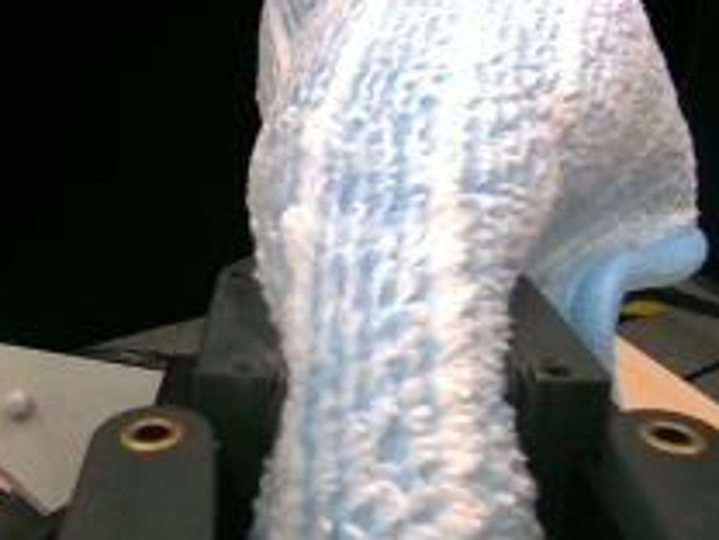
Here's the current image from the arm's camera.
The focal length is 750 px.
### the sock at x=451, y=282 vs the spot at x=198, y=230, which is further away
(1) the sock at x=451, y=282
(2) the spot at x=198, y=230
2

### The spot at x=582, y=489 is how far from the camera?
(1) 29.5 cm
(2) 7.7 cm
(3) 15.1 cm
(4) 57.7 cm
2

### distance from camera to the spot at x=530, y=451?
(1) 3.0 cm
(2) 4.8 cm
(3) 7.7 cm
3

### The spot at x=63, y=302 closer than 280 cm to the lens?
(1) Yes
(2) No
1

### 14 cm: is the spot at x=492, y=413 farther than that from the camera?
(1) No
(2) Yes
1

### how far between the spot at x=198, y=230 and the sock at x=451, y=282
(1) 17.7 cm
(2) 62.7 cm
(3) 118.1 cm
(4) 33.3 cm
3

